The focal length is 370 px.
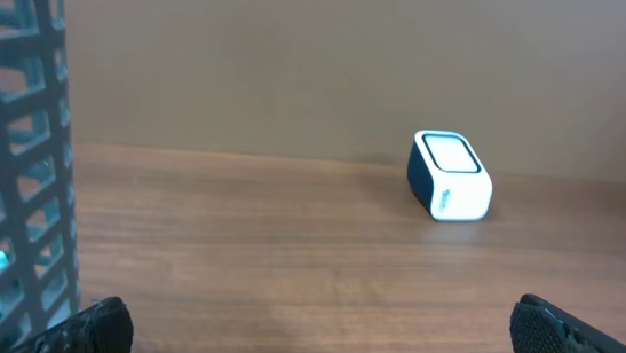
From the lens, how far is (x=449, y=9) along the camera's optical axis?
0.54 meters

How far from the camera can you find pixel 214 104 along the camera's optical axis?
58.1cm

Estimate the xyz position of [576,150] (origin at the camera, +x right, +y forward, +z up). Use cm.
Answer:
(49.1, 67.3, 4.8)

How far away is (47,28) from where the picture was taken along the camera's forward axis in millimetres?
160

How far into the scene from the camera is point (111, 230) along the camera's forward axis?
40.1 centimetres

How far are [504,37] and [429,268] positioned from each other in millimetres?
394

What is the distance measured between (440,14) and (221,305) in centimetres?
49.5

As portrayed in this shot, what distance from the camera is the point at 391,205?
20.51 inches

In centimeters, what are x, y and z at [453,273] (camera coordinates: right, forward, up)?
(15.6, 40.2, -10.7)

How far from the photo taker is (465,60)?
581 millimetres

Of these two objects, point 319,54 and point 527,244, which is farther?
point 319,54

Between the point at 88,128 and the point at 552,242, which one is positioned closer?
the point at 552,242

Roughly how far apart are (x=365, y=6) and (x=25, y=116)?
1.566ft

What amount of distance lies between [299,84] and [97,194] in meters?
0.32

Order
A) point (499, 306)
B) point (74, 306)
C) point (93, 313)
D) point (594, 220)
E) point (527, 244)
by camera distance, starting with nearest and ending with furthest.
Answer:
point (93, 313), point (74, 306), point (499, 306), point (527, 244), point (594, 220)

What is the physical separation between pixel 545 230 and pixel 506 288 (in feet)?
0.56

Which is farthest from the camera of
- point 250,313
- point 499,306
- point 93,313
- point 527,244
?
point 527,244

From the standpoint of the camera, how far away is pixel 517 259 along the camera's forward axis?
0.44 metres

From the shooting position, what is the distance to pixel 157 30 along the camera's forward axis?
526 mm

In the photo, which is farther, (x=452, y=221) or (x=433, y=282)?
(x=452, y=221)

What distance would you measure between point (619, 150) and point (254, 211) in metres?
0.69

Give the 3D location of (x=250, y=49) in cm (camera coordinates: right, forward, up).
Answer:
(-9.1, 54.8, 18.4)

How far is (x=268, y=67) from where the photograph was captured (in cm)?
56.2
